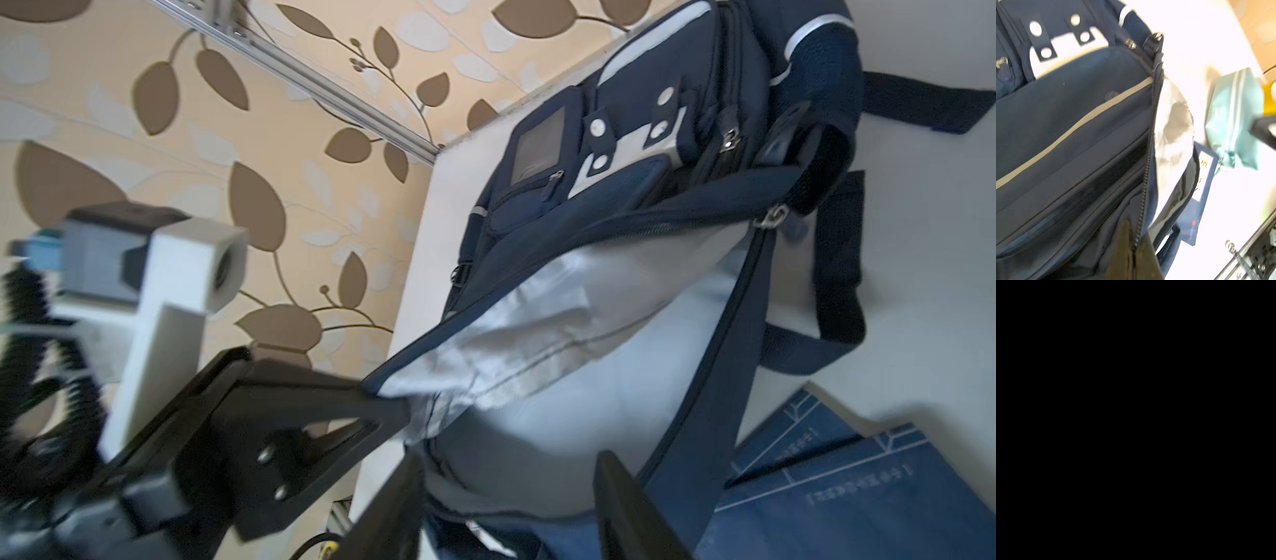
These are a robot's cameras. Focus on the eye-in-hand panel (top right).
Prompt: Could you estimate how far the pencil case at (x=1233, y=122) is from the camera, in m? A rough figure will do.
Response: 0.36 m

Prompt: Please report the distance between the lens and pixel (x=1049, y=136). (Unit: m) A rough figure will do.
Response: 0.18 m

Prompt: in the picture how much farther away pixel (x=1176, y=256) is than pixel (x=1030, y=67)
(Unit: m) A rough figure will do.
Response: 0.10 m

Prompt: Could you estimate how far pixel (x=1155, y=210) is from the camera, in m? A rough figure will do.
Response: 0.09 m

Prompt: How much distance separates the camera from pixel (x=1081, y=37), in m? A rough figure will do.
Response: 0.25 m

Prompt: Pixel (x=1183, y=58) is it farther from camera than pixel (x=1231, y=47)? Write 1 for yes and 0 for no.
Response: 0

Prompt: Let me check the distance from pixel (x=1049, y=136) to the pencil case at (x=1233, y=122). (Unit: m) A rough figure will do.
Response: 0.37 m

